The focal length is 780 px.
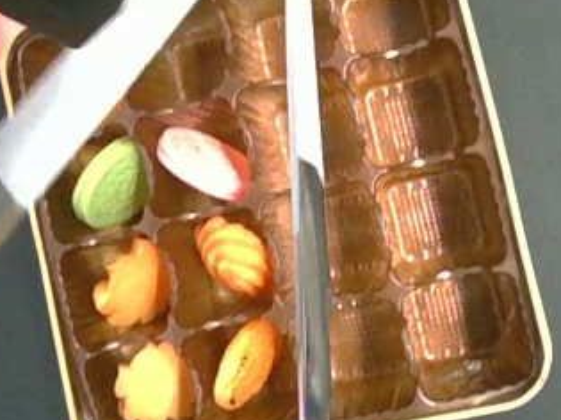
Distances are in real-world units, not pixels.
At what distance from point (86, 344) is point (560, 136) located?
0.679 ft

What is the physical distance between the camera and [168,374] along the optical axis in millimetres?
320

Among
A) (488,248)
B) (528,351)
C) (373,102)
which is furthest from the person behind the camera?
(373,102)

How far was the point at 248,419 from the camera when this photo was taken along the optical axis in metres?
0.301

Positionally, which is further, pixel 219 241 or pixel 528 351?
pixel 219 241

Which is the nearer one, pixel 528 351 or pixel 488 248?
pixel 528 351

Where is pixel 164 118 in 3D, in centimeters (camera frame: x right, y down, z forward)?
(-4.7, -3.7, 31.5)

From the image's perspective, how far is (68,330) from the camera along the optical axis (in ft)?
0.998

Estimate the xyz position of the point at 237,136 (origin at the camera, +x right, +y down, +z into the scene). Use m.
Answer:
(-0.018, -0.031, 0.323)

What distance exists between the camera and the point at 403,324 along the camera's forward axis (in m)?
0.317

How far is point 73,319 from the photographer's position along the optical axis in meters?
0.306

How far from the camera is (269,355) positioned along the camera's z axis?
307 mm

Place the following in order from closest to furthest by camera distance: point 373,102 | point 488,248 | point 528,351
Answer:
1. point 528,351
2. point 488,248
3. point 373,102

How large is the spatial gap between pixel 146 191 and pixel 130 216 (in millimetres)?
12

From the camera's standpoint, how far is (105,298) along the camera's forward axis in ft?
1.031

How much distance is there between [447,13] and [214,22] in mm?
103

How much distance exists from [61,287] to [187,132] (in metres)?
0.078

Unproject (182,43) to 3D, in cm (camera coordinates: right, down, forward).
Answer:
(-4.2, -7.1, 33.3)

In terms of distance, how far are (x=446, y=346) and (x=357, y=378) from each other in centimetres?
3.9

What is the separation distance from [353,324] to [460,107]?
10.0cm

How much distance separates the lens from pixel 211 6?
318mm

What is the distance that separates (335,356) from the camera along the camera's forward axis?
324mm
